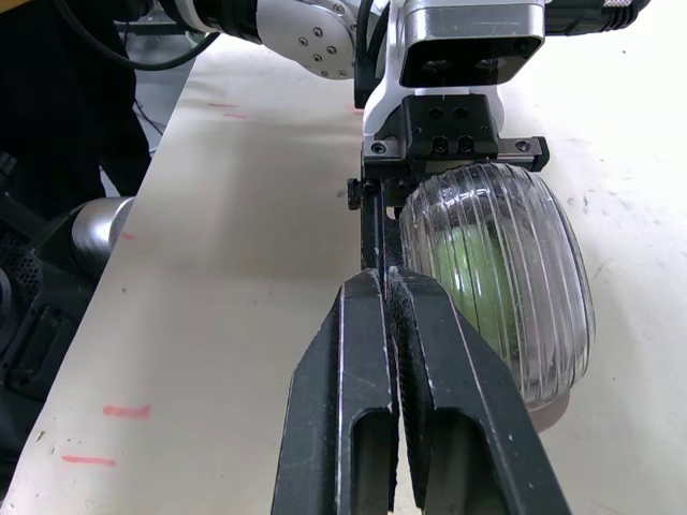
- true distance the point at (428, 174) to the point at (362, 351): 0.100 meters
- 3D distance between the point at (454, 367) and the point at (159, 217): 0.216 meters
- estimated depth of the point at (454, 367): 0.063 meters
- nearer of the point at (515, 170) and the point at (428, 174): the point at (515, 170)
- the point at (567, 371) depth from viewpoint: 0.097 meters
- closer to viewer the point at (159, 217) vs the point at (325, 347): the point at (325, 347)
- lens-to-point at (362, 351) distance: 0.065 meters
